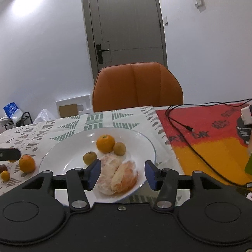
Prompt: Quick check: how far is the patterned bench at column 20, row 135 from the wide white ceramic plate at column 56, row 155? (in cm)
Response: 29.9 cm.

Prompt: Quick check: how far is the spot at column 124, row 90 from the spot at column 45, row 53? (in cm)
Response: 135.0 cm.

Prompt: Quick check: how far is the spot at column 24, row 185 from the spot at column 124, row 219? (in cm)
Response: 5.9 cm.

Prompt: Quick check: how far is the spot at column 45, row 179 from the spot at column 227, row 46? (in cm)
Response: 90.4 cm.

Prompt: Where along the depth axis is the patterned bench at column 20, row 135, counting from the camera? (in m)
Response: 0.430 m.

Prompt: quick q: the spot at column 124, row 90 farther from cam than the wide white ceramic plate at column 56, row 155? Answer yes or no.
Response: Yes.

